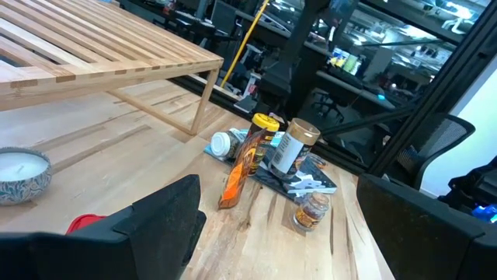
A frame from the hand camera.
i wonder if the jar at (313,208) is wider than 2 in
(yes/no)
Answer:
No.
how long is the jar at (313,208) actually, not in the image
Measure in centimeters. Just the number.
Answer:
6.7
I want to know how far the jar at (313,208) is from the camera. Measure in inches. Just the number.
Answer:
15.6
